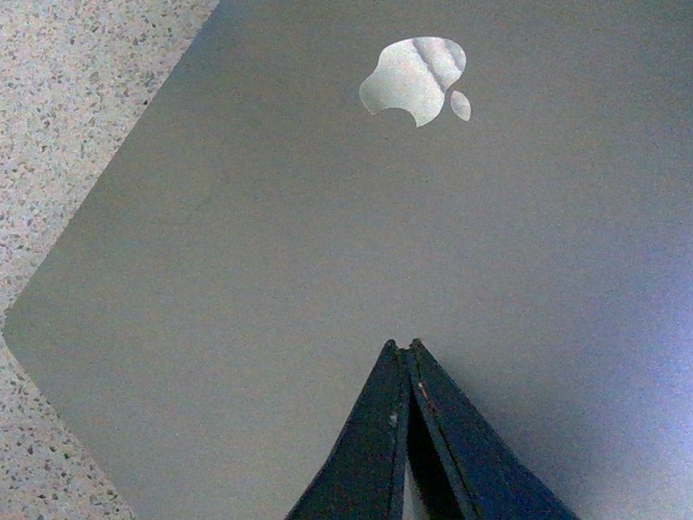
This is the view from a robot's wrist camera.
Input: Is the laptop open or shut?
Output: Shut
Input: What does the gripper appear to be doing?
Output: It seems to be reaching toward or touching the laptop.
Input: Tell me the depth offset from point <361, 447> to point <678, 344>. I need it in cm.
Output: around 2.8 cm
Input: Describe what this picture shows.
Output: A grey laptop with a shiny apple logo lies on a speckled surface, with dark gripper fingers reaching in from the bottom edge.
Input: Depth of the lid @ <269, 264> from the viewer? I need it in cm.
Output: around 14.4 cm
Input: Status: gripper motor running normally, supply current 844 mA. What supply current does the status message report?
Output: The reported supply current is 844 mA.
Input: How much further away from here is point <134, 197> than point <636, 460>? I need it in cm.
Output: around 8.7 cm
